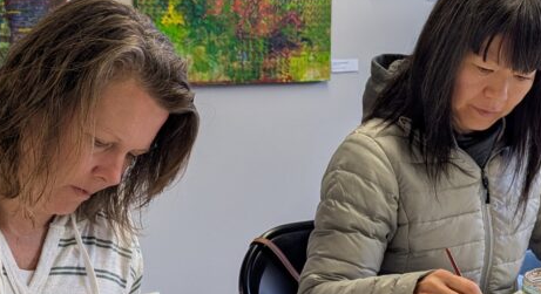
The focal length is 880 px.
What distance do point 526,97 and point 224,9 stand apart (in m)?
1.37

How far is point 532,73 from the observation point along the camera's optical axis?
1472 mm

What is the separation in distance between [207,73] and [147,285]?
0.68 meters

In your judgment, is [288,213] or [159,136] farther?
[288,213]

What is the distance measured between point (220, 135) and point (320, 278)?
4.87ft

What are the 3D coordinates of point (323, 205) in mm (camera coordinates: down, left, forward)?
(97, -88, 1444)

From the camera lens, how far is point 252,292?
144 centimetres

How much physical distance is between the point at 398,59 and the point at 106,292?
2.53ft

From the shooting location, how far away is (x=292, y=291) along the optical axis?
154cm

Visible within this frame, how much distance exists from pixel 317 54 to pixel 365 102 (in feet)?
4.45

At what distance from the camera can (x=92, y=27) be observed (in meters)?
1.08

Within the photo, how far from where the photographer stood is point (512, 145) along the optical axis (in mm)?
1594

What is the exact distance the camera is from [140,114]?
1.09 m

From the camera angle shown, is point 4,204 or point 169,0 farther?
point 169,0

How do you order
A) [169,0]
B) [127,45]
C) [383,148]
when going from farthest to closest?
[169,0]
[383,148]
[127,45]

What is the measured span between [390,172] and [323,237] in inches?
6.4

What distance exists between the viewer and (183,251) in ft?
9.11

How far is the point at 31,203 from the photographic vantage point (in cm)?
111

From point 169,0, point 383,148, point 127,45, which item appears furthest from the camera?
point 169,0

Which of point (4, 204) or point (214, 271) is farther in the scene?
point (214, 271)

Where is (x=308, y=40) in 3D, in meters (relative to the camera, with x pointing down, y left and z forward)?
(-0.36, -0.13, 2.95)

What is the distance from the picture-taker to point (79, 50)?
107 cm

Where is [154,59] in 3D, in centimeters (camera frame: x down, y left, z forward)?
(-11, 14, 109)
